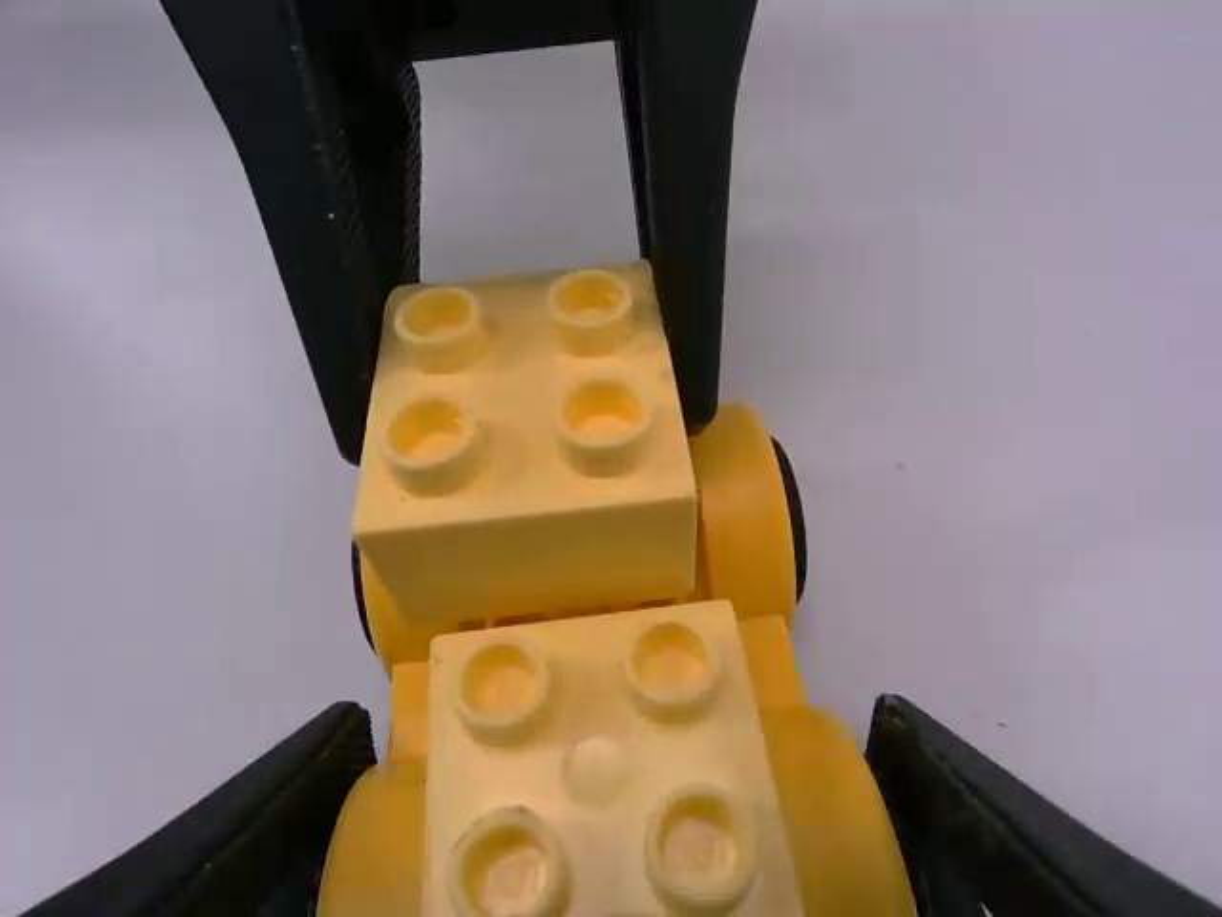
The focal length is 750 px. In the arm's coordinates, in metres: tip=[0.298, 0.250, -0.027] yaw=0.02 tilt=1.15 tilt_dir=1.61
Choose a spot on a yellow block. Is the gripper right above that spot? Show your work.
Yellow block: pixel (527, 486)
Spot straight below the gripper: (618, 741)
Offset right in the picture ≈ -0.007 m
Offset up in the picture ≈ 0.011 m
Picture right, in the arm's axes = (cos(yaw), sin(yaw)) = (cos(0.02), sin(0.02)) = (1.000, 0.020)
Picture up, in the arm's axes = (-sin(yaw), cos(yaw)) = (-0.020, 1.000)
Move = offset right × picture right + offset up × picture up = -0.007 × (1.000, 0.020) + 0.011 × (-0.020, 1.000) = (-0.007, 0.011) m
Target = tip + move = (0.298, 0.250) + (-0.007, 0.011) = (0.291, 0.261) m
Distance to move = √((-0.007)² + 0.011²) = 0.013 m
Lined up (within 0.02 m)? 0.013 < 0.02, so yes
